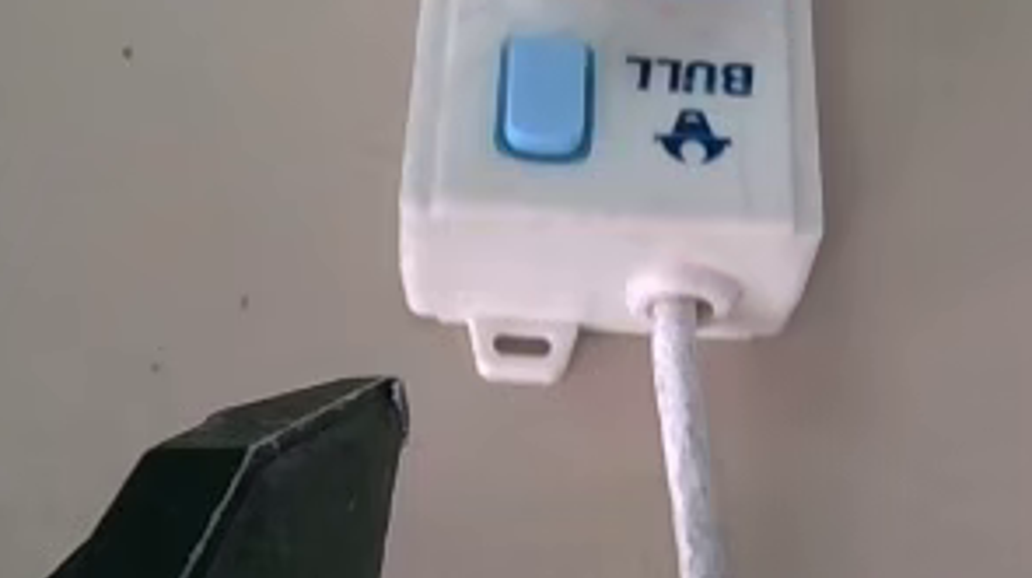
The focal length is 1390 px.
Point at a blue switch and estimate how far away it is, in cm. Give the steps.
Position in the image: (543, 96)
Opposite edges: (498, 97), (589, 101)
Size in the image = √((589 - 498)² + (101 - 97)²) = 91 px
Actual size ≈ 1.2 cm
Depth = focal length · actual size / size in the image = 1390 · 1.2 / 91 = 18.3 cm
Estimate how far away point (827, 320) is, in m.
0.23
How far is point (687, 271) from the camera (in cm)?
18.8
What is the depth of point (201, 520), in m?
0.07
